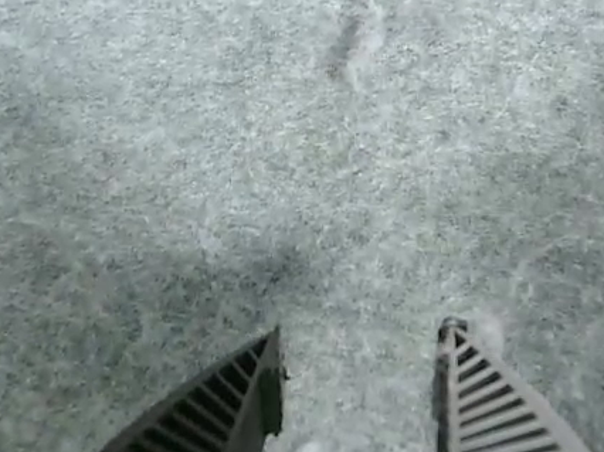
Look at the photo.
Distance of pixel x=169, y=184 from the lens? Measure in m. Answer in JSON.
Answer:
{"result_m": 0.200}
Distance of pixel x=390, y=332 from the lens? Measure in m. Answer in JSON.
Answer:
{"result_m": 0.180}
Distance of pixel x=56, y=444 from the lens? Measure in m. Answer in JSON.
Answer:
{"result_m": 0.165}
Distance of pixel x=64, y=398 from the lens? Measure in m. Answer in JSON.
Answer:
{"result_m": 0.170}
